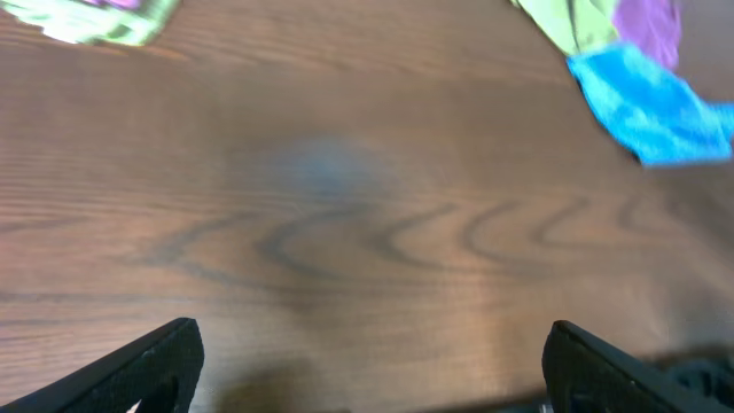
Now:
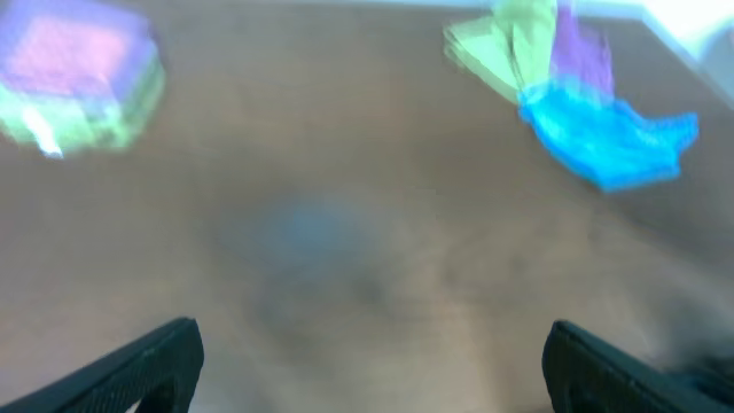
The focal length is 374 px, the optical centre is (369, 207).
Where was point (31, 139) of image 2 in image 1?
[36, 22]
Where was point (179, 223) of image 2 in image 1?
[192, 140]
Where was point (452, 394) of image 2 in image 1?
[456, 356]
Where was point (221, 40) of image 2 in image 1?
out of view
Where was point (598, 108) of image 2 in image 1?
[655, 85]
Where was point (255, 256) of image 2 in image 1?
[269, 187]
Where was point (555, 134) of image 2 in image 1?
[604, 103]
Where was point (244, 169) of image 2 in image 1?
[267, 92]
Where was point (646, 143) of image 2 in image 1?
[701, 130]
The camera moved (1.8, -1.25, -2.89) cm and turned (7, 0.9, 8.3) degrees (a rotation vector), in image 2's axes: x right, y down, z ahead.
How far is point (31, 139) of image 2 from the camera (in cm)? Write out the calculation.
In image 1: (36, 22)
Lens distortion: small
With the camera's turn undone = (36, 22) rotated by (-7, -0.9, -8.3) degrees = (21, 121)
Parallax in y = 121 - 139 = -18 px
Pixels from centre = 121 - 207 = -86 px
Depth = (focal length * move down - pixels from centre * move ahead) / parallax = (374 * (-1.25) - (-86) * (-2.89)) / (-18) = (-467.5 - 248.54) / (-18) = -716.04 / (-18) = 39.8 cm
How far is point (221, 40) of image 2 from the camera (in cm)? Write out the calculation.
In image 1: out of view, so can't triangulate
Depth by eye ~ 56.2 cm
